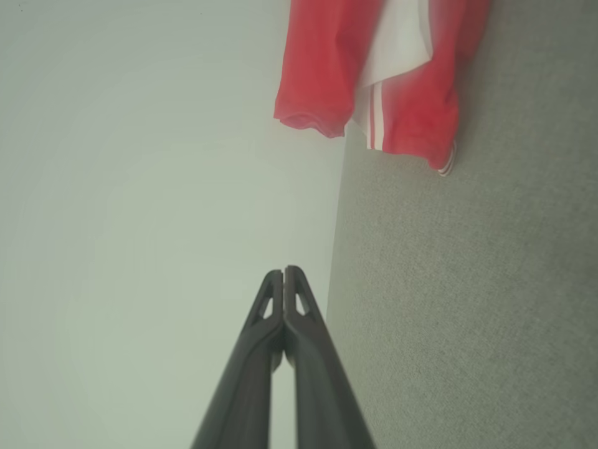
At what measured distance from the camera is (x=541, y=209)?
0.144 m

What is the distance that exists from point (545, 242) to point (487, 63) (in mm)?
102

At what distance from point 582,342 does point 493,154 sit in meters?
0.098

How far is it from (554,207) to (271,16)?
543mm

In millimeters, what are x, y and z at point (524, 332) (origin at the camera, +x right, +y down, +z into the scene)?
(111, 53, 150)

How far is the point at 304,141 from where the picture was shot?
599 mm

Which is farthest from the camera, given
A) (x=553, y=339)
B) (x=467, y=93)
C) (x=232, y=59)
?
(x=232, y=59)

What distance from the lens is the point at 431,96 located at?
193 millimetres

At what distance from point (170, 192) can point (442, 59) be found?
518mm

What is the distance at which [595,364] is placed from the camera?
0.121 metres

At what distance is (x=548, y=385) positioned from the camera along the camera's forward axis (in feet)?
0.455

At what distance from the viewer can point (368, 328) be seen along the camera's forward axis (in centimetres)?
32.8

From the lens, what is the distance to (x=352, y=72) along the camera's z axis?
0.690 ft

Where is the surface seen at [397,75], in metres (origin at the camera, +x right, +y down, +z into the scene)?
(0.061, -0.092, 0.201)

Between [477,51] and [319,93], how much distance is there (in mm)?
99

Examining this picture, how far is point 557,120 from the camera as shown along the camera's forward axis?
0.138 m

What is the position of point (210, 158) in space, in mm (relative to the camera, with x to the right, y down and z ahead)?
(-170, -127, 589)

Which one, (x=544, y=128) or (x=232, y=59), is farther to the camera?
(x=232, y=59)

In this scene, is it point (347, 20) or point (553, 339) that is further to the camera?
point (347, 20)

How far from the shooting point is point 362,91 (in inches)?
8.78

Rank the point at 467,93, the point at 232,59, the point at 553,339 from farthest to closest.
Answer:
the point at 232,59 → the point at 467,93 → the point at 553,339

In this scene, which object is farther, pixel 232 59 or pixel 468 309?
pixel 232 59

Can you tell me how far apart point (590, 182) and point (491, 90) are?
74 mm
